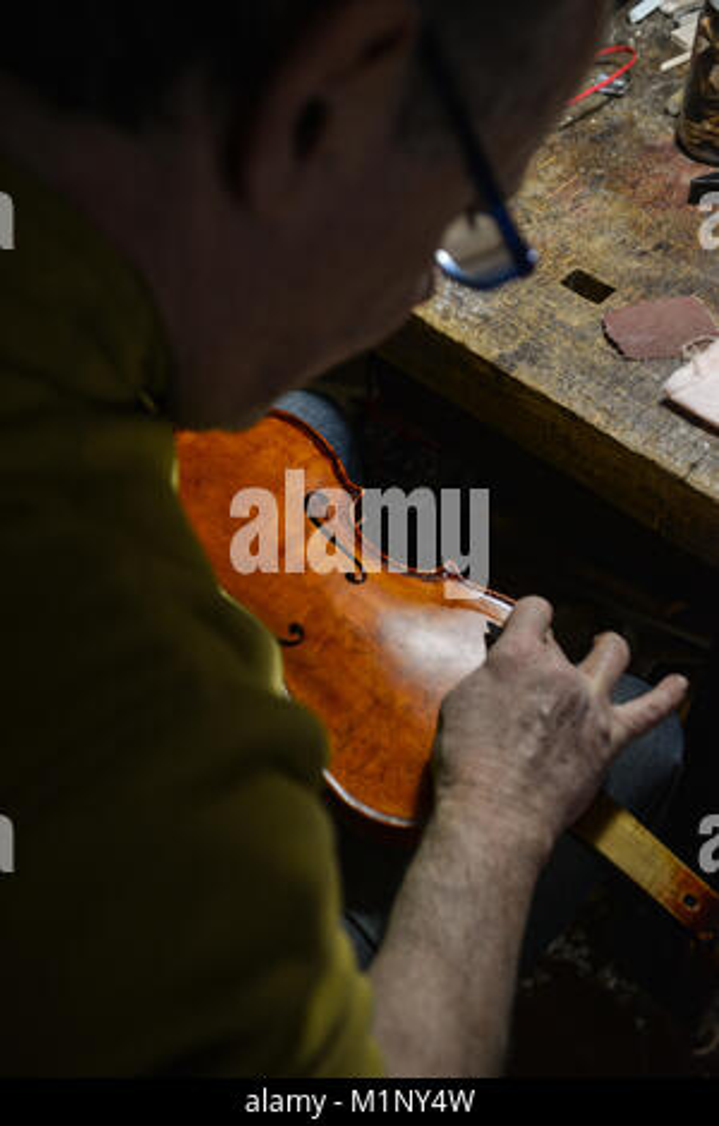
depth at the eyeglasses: 23.7 in
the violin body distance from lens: 33.9 in
